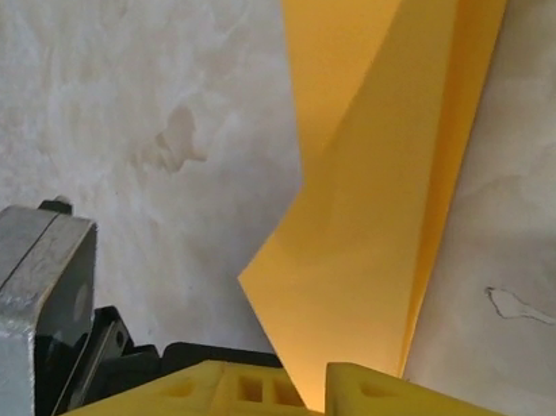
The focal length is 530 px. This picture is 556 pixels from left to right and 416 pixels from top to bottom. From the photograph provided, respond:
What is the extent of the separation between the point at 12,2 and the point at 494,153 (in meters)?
0.423

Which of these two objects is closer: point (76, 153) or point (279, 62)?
point (279, 62)

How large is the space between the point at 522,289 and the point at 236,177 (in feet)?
0.380

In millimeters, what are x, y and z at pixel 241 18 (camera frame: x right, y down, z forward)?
(-13, -68, 186)

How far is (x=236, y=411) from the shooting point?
0.512 ft

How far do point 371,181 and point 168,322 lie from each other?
0.590ft

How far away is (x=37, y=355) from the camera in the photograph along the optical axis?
0.112m

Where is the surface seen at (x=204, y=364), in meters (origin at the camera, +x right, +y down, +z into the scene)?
(-0.012, 0.026, 0.089)

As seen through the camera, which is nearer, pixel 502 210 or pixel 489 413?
pixel 489 413

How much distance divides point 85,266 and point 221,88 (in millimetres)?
95

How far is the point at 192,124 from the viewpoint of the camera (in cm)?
22.7

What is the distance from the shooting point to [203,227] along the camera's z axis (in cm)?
23.6

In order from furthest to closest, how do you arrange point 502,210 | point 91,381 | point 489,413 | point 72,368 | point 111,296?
point 111,296 > point 91,381 > point 72,368 > point 502,210 > point 489,413

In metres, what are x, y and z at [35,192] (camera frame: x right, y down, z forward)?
(-0.211, -0.014, 0.461)

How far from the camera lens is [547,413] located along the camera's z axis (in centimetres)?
12.4

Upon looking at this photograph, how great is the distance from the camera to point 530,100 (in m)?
0.113

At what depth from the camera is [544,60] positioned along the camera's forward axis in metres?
0.109

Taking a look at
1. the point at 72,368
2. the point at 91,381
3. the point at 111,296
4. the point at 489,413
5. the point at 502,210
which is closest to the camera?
the point at 489,413

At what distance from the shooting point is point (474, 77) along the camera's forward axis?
11.9 cm

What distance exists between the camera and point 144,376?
166 mm

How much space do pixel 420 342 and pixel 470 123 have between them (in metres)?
0.064

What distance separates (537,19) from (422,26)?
0.079 ft

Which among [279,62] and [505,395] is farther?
[279,62]
